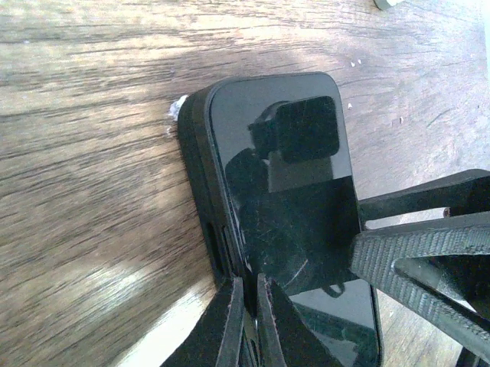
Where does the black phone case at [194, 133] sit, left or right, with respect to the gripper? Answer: left
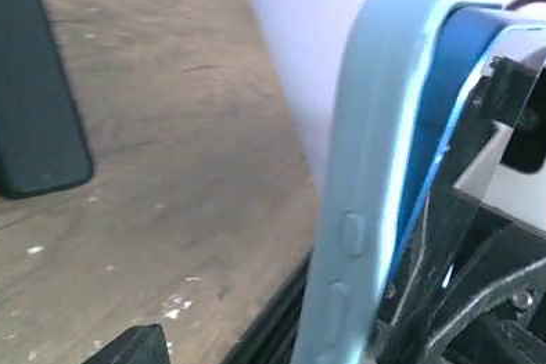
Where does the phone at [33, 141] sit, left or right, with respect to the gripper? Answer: left
